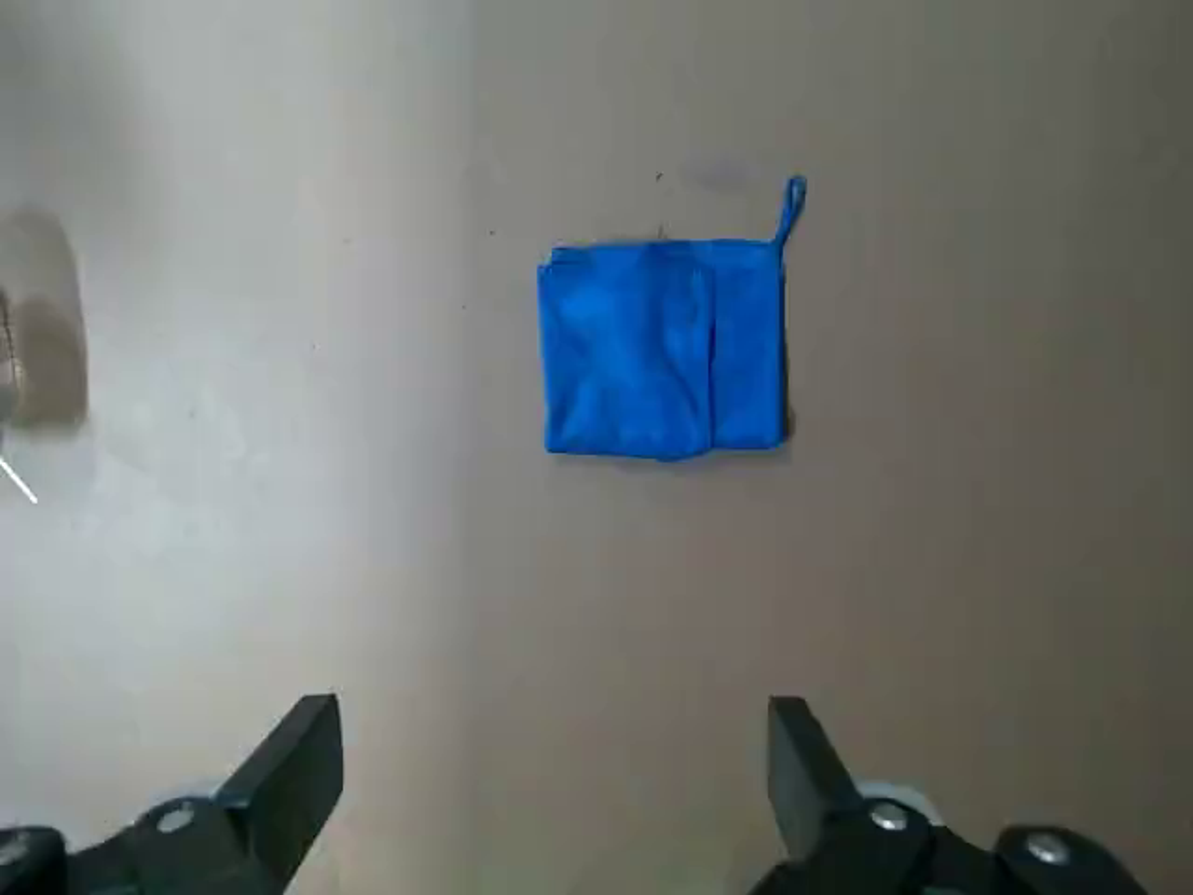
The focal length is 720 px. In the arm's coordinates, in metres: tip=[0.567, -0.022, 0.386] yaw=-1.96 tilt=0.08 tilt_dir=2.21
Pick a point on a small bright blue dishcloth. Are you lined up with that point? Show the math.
Small bright blue dishcloth: at (660, 334)
Spot straight below the gripper: (609, 433)
Gap right in the picture ≈ 0.036 m
Gap up in the picture ≈ 0.070 m
Picture right, in the arm's axes = (cos(yaw), sin(yaw)) = (cos(-1.96), sin(-1.96)) = (-0.379, -0.925)
Picture up, in the arm's axes = (-sin(yaw), cos(yaw)) = (0.925, -0.379)
Move = gap right × picture right + gap up × picture up = 0.036 × (-0.379, -0.925) + 0.070 × (0.925, -0.379) = (0.051, -0.060) m
New position = tip + move = (0.567, -0.022) + (0.051, -0.060) = (0.618, -0.082) m
Distance to move = √(0.051² + (-0.060)²) = 0.079 m
Lined up (within 0.02 m)? 0.079 ≥ 0.02, so no
